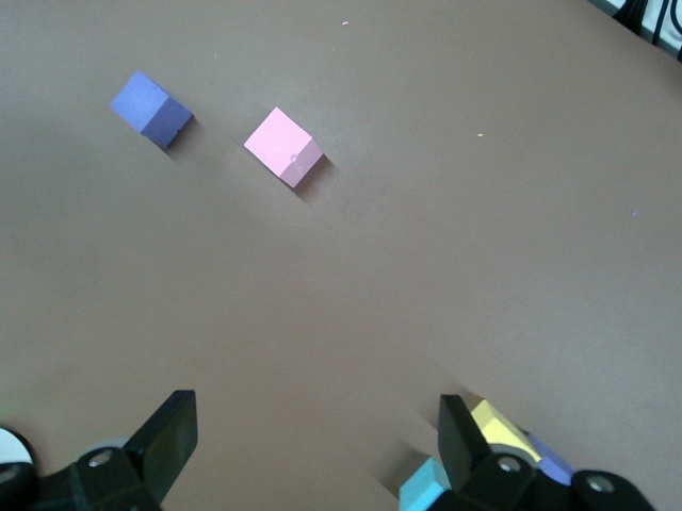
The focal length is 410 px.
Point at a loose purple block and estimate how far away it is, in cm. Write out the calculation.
Position in the image: (151, 108)
Opposite edges: (135, 129), (166, 92)
Span in the image = √((166 - 135)² + (129 - 92)²) = 48 px
True span ≈ 6.0 cm
Distance from the camera = focal length × true span / span in the image = 410 × 6.0 / 48 = 51.2 cm
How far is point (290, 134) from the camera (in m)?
0.477
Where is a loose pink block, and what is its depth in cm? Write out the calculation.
Position in the image: (283, 146)
Opposite edges: (259, 125), (309, 170)
Span in the image = √((309 - 259)² + (170 - 125)²) = 67 px
True span ≈ 8.1 cm
Distance from the camera = focal length × true span / span in the image = 410 × 8.1 / 67 = 49.6 cm
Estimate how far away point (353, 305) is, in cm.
52.3
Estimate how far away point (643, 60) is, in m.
0.473
